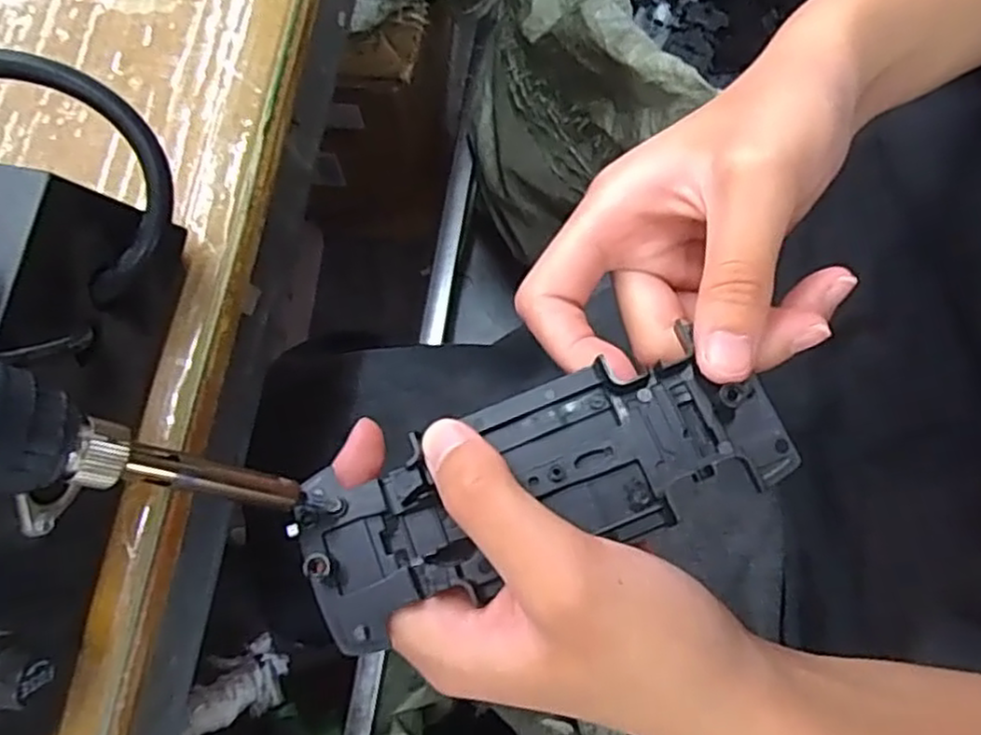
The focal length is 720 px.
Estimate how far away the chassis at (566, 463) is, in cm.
18.8
